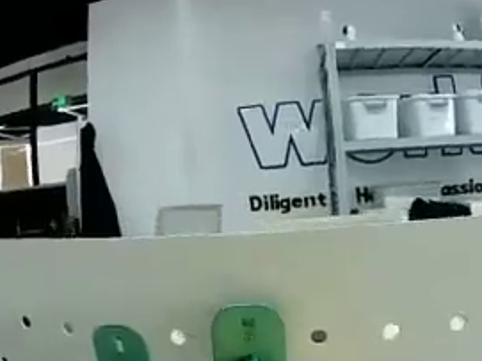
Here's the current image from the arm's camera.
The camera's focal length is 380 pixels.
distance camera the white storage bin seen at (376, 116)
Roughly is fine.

194 centimetres

